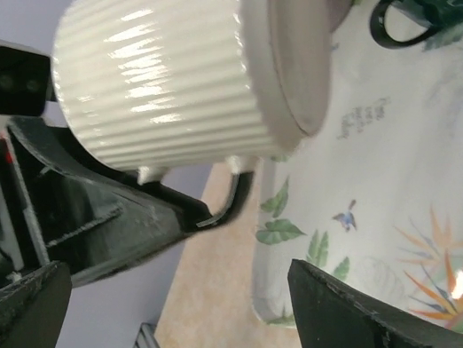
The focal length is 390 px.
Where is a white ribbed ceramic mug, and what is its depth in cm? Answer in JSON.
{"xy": [192, 79], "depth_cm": 12.6}
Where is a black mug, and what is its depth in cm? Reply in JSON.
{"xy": [443, 19], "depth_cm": 31.8}
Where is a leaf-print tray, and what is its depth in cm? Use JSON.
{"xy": [414, 200], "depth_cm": 31.6}
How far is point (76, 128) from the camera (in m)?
0.159
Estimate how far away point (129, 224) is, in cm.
18.1
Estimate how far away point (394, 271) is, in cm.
31.8
